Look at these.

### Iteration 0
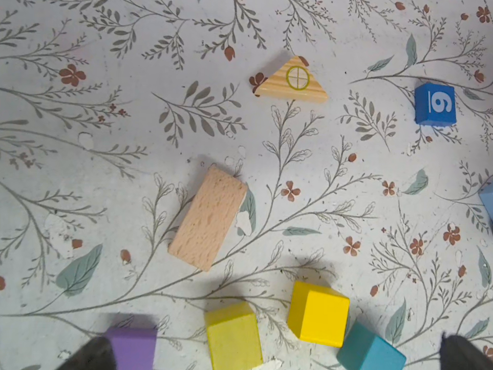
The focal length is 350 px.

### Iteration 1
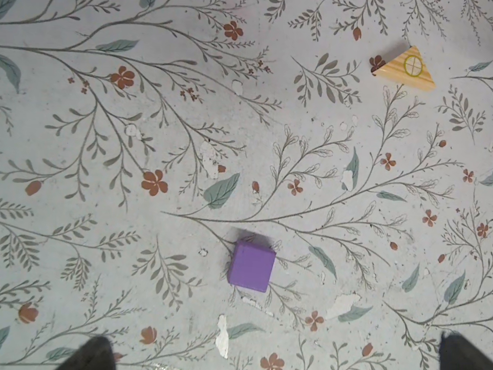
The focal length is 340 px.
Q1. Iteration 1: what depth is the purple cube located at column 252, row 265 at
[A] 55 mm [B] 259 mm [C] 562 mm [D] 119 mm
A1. [B] 259 mm

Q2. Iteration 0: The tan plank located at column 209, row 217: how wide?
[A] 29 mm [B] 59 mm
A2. [A] 29 mm

